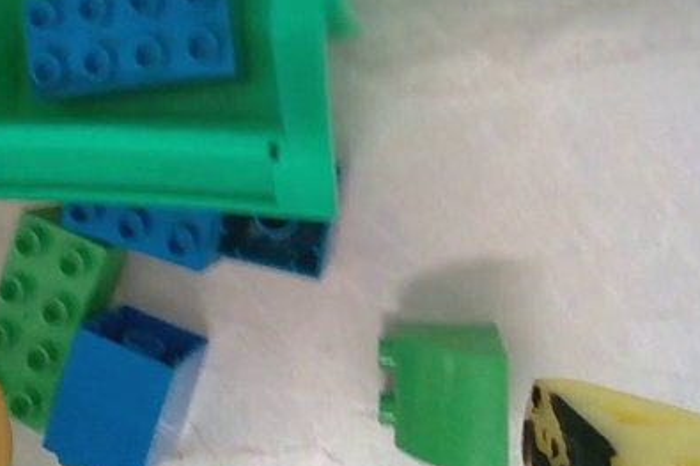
Sweeping a ruler's edge bottom-to-top across the picture, which object does it meet first, the blue lego at pixel <130, 374> or the blue brick at pixel <181, 236>?
A. the blue lego
B. the blue brick
Answer: A.
After a horizontal flip of this frame, like a selfie preview, where would the blue lego at pixel <130, 374> appear: right or left?
A. right
B. left
Answer: A.
